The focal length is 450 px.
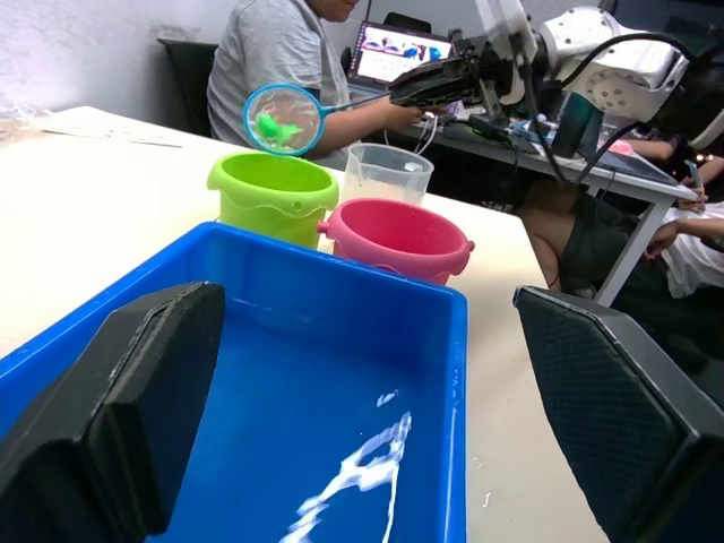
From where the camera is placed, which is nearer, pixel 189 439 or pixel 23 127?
pixel 189 439

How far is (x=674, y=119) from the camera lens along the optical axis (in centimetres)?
35.9

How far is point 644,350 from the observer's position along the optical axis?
0.212ft

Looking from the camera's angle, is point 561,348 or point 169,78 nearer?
point 561,348

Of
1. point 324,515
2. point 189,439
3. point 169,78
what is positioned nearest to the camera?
point 189,439

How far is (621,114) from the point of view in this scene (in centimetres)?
38.5

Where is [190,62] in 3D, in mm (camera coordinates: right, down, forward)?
(-340, -420, 894)

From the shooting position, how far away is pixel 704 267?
1.185 meters

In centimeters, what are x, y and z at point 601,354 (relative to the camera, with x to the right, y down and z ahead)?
(3.7, 1.3, 6.7)

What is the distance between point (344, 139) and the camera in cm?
88.6

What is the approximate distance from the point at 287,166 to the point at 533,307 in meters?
0.367

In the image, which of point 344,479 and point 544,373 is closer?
point 544,373

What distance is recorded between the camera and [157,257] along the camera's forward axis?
26.1cm

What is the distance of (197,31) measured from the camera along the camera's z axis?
0.989 m

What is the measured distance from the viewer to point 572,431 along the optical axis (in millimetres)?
75

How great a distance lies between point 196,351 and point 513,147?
3.737 feet

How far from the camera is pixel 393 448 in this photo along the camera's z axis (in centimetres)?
25.0

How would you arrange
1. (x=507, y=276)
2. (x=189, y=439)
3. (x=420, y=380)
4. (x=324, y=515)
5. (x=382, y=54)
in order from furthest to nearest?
(x=382, y=54) → (x=507, y=276) → (x=420, y=380) → (x=324, y=515) → (x=189, y=439)

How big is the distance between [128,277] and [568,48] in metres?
0.370

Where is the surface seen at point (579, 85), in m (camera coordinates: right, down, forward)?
(0.192, -0.162, 0.386)

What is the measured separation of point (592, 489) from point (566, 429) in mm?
10

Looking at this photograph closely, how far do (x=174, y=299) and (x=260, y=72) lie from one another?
0.883 meters

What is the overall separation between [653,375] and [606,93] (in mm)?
398
